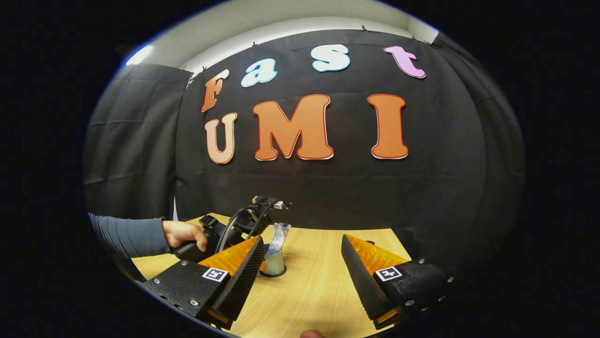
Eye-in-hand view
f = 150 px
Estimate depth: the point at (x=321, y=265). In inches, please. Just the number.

15.6

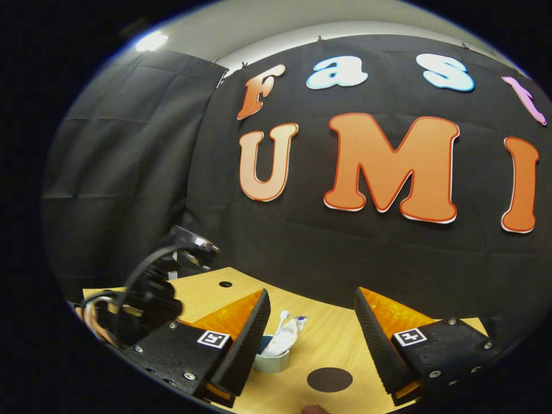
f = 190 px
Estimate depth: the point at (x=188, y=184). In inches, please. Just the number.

34.0

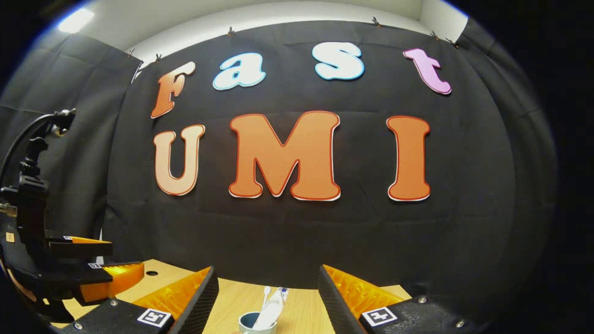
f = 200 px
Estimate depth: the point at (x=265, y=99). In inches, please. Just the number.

24.9

